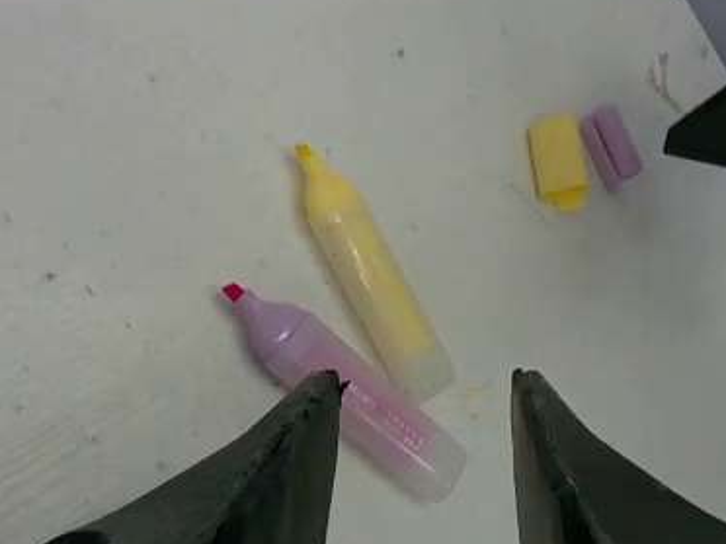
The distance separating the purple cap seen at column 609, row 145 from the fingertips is 26 centimeters.
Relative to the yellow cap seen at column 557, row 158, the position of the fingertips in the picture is lower.
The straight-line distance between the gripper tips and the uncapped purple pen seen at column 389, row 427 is 11 centimeters.
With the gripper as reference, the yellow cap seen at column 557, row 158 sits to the right.
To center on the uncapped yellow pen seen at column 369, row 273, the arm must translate left.
